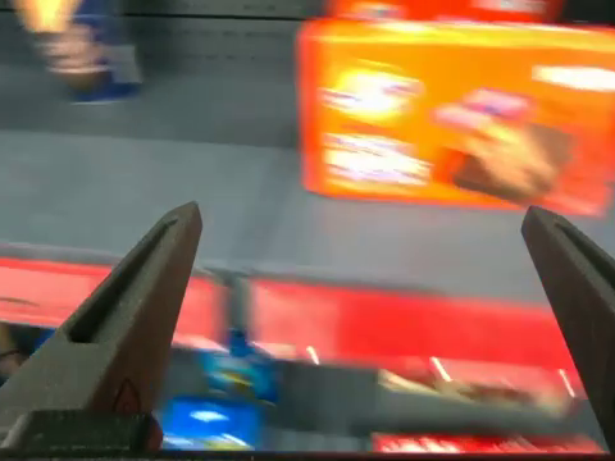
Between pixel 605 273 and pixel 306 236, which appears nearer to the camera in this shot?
pixel 605 273

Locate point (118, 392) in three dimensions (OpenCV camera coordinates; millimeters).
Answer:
(-33, 28, 76)

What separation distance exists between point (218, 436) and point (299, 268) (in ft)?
0.974

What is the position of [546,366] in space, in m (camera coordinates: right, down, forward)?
(0.127, 0.073, 0.217)

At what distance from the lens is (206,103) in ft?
1.379

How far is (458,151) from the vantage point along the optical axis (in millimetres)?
263

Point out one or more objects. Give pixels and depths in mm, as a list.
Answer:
- orange box (478, 109): 245 mm

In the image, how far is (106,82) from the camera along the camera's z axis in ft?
1.357

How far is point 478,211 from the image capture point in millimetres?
273

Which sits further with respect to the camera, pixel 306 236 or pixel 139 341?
pixel 306 236

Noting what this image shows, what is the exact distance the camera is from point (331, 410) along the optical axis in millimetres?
573

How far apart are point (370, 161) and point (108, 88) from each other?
28.6 cm

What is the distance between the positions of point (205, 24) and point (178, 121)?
13.0 cm

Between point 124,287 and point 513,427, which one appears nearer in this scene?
point 124,287

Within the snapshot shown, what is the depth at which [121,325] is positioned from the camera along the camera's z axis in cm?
8.2

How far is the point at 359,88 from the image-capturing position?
0.799 feet

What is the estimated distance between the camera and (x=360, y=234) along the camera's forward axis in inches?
10.23

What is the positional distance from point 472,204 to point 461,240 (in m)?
0.041
